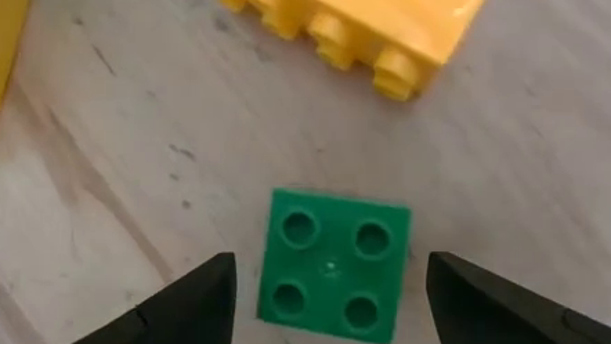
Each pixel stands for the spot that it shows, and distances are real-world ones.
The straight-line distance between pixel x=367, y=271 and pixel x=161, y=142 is 0.07 m.
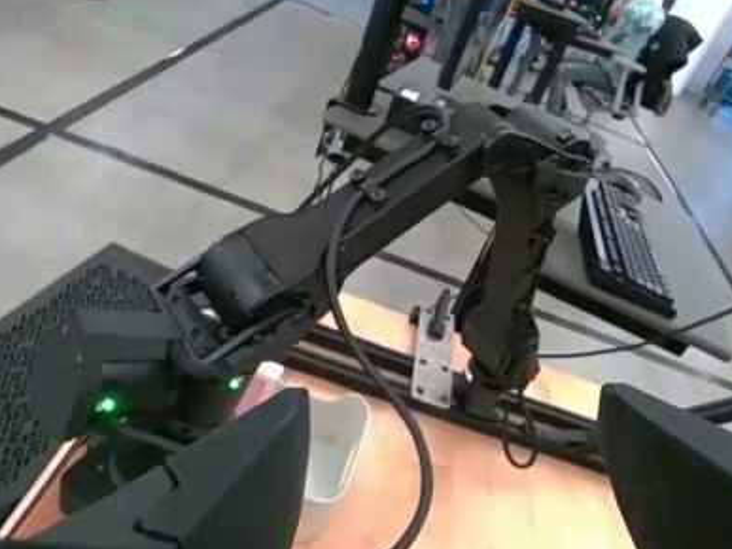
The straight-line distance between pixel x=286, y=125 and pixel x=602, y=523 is 2.95 m.
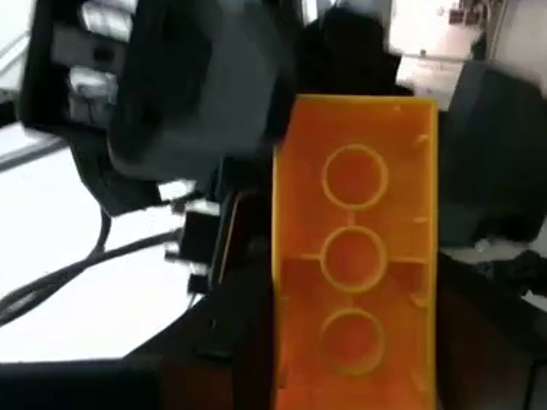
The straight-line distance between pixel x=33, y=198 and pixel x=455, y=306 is 2.89 m.
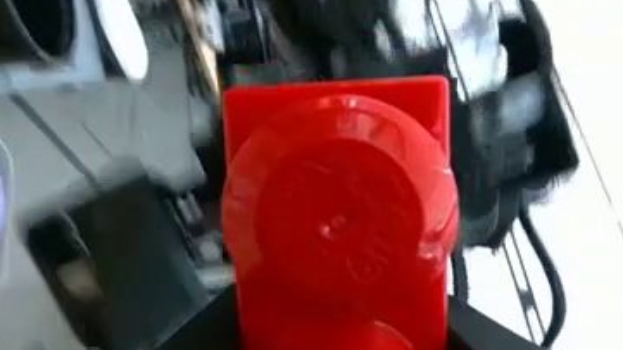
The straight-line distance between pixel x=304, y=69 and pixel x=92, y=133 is 3.03 m.
